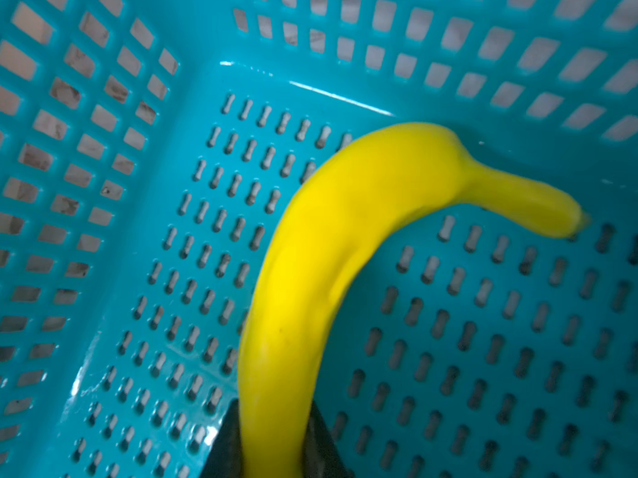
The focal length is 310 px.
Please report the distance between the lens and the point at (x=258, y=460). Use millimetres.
Around 72 millimetres.
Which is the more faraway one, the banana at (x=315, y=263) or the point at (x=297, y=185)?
That would be the point at (x=297, y=185).
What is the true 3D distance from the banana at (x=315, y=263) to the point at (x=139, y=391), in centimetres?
About 9.7 centimetres.
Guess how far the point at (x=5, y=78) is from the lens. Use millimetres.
Roughly 70 millimetres from the viewpoint.
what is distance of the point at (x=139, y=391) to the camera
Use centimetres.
It's roughly 11.4 centimetres from the lens.
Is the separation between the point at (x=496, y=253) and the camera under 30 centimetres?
Yes
